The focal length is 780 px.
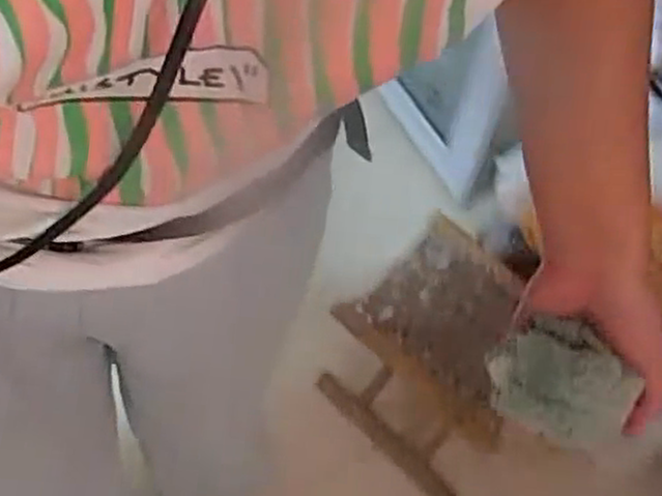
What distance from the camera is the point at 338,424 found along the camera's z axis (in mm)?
1407

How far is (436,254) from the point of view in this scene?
1.251 m

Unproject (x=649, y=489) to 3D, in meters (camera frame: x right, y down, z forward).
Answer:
(0.523, 0.397, 1.329)

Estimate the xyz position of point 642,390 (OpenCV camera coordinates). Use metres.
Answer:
(0.191, 0.087, 0.493)

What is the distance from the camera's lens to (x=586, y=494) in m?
1.346

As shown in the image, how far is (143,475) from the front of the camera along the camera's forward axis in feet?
3.112

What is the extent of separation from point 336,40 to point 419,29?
0.029 metres

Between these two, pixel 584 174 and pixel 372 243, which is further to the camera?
pixel 372 243

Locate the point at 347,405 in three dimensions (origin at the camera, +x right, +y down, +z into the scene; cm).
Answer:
(2.8, 28.2, 141.4)

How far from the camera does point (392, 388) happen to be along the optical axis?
1407 millimetres

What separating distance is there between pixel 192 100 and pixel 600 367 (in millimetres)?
314

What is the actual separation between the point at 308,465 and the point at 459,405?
38.1 centimetres

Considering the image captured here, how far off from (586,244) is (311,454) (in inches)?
39.72

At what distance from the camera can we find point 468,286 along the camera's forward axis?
122.6 cm

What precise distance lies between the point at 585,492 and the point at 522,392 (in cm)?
95.7

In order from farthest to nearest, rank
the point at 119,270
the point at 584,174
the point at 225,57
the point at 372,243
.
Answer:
1. the point at 372,243
2. the point at 584,174
3. the point at 119,270
4. the point at 225,57

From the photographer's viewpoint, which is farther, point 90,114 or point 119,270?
point 119,270

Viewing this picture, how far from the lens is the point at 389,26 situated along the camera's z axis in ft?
0.856

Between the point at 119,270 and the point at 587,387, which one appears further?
the point at 587,387

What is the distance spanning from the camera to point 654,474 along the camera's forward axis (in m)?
1.327

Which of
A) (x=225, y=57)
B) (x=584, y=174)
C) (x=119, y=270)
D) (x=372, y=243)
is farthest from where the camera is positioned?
(x=372, y=243)

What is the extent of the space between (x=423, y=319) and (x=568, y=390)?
0.719 meters

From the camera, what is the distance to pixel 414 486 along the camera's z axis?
53.64 inches
